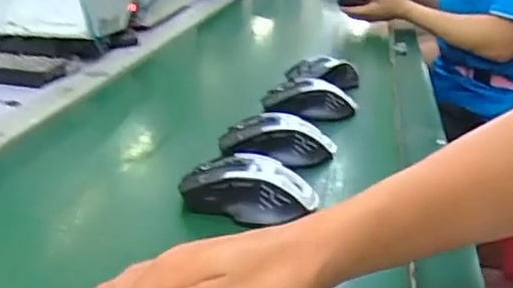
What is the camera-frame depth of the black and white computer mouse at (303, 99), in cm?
71.0
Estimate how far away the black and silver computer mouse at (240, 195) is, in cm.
48.3
